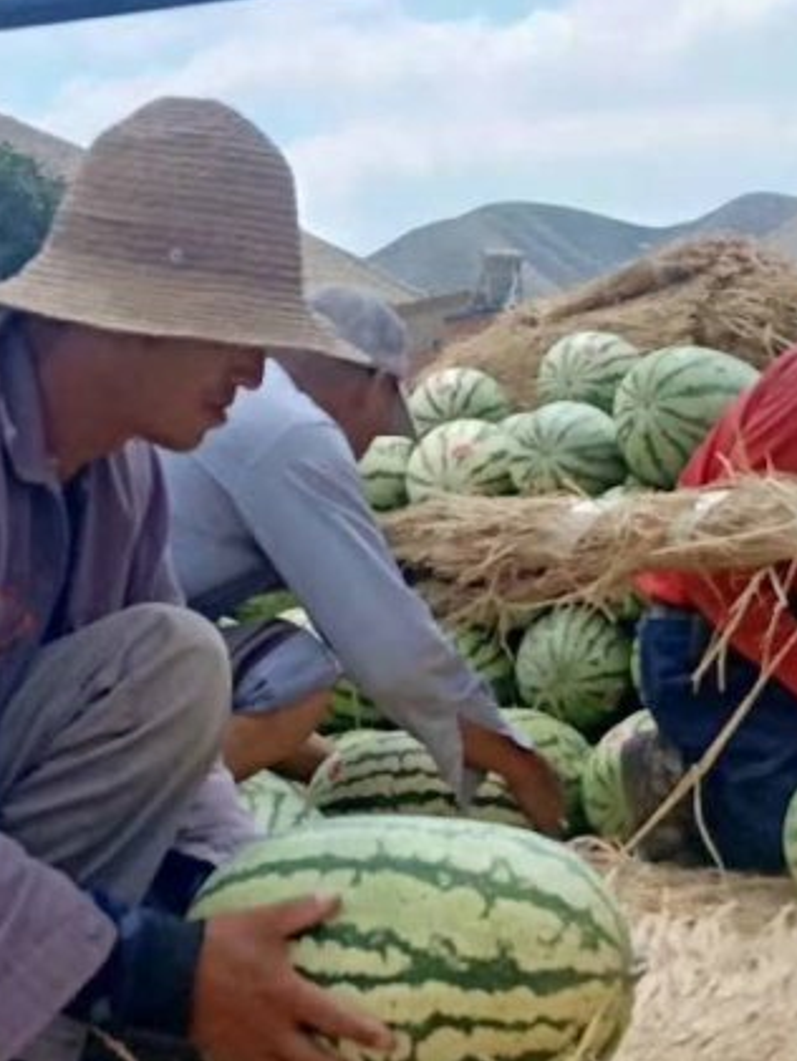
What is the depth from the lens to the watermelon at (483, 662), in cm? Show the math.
Opposite edges: (452, 620), (508, 704)
Physical size across the view ~ 28.0 cm
Size in pixels = sqrt((508 - 452)**2 + (704 - 620)**2) = 101 px
Focal length ~ 2230 px
Depth = focal length * physical size / size in pixels = 2230 * 28.0 / 101 = 618.2 cm
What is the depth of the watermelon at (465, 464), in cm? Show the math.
Opposite edges: (407, 462), (509, 462)
Physical size across the view ~ 33.8 cm
Size in pixels = 509 - 407 = 102 px
Depth = focal length * physical size / size in pixels = 2230 * 33.8 / 102 = 739.0 cm
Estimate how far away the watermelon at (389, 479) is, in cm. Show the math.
Opposite edges: (388, 435), (381, 513)
Physical size across the view ~ 26.6 cm
Size in pixels = sqrt((388 - 381)**2 + (513 - 435)**2) = 78 px
Depth = focal length * physical size / size in pixels = 2230 * 26.6 / 78 = 760.5 cm
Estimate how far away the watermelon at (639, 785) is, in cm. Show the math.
Opposite edges: (641, 709), (641, 858)
Physical size across the view ~ 35.6 cm
Size in pixels = 858 - 709 = 149 px
Depth = focal length * physical size / size in pixels = 2230 * 35.6 / 149 = 532.8 cm
